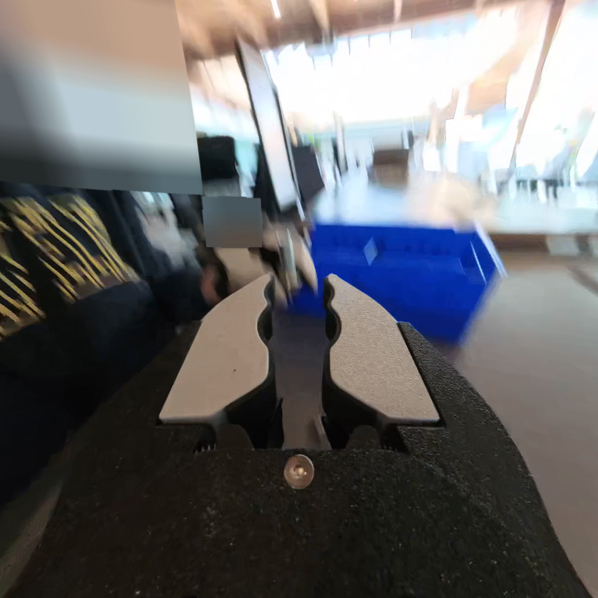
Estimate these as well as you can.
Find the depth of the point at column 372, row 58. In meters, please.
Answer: The point at column 372, row 58 sits about 3.975 meters away.
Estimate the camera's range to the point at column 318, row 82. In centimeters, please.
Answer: It's about 415.8 centimeters away.
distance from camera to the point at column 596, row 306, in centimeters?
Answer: It's about 34.6 centimeters away.
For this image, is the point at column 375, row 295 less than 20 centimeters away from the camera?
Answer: No.
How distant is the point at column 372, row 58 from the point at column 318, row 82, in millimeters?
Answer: About 879 millimeters.
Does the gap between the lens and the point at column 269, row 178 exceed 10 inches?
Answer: Yes.
